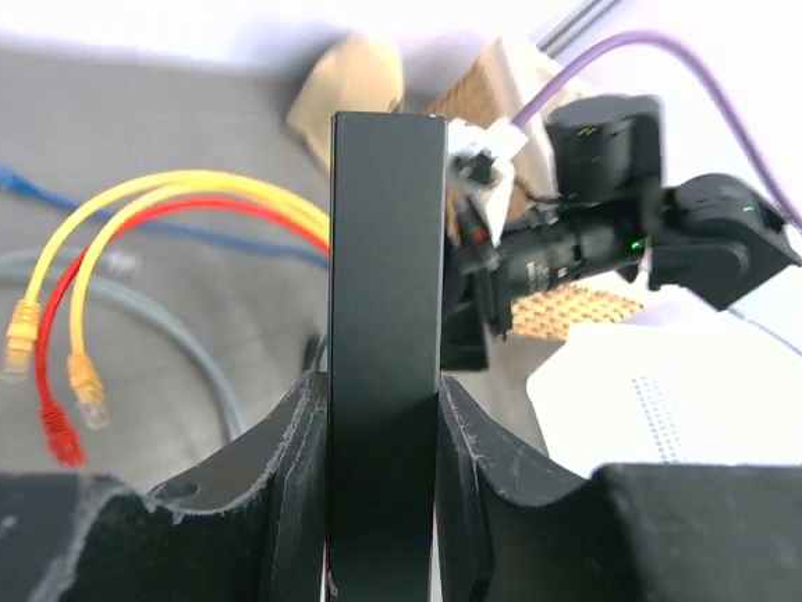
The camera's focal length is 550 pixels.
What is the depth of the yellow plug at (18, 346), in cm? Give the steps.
Physical span ~ 5.4 cm
Edge pixels: (11, 380), (29, 303)
Apparent span = sqrt((29 - 11)**2 + (380 - 303)**2) = 79 px
Depth = focal length * physical span / apparent span = 550 * 5.4 / 79 = 37.6 cm
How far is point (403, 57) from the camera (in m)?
0.750
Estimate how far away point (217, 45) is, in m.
0.571
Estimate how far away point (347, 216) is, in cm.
11.9
